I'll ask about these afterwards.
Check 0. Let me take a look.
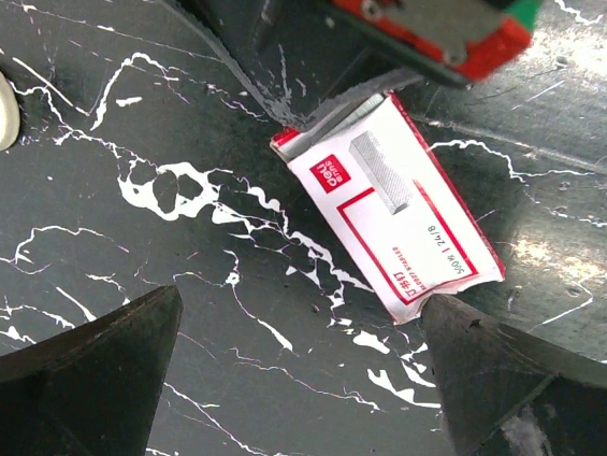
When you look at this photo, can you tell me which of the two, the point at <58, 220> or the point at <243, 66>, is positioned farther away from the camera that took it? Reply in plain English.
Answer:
Looking at the point at <58, 220> and the point at <243, 66>, the one further back is the point at <58, 220>.
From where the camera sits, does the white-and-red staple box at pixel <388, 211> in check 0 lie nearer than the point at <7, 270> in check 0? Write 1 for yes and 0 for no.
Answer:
1
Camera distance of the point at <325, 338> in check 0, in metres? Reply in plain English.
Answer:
From the lens, the point at <325, 338> in check 0 is about 0.169 meters away.
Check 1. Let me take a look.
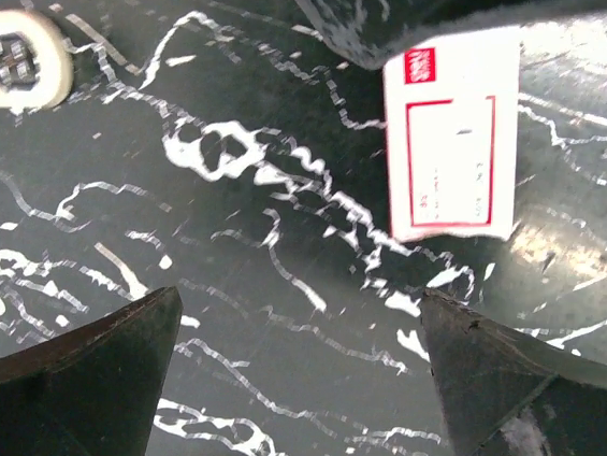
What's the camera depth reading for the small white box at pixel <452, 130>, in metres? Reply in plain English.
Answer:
In this image, the depth of the small white box at pixel <452, 130> is roughly 0.131 meters.
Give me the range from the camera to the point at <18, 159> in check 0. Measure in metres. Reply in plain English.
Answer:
Along the camera's viewing axis, the point at <18, 159> in check 0 is 0.178 meters out.
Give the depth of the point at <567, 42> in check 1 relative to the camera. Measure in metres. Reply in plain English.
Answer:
The estimated depth of the point at <567, 42> in check 1 from the camera is 0.125 meters.
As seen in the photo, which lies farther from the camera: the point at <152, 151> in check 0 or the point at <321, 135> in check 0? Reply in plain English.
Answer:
As for the point at <152, 151> in check 0 and the point at <321, 135> in check 0, the farther away is the point at <152, 151> in check 0.
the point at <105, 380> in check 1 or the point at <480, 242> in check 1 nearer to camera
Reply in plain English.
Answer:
Comparing how far the point at <105, 380> in check 1 and the point at <480, 242> in check 1 are from the camera, the nearer is the point at <105, 380> in check 1.
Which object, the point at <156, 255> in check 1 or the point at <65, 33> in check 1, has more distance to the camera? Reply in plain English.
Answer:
Between the point at <156, 255> in check 1 and the point at <65, 33> in check 1, the greater distance from the camera belongs to the point at <156, 255> in check 1.
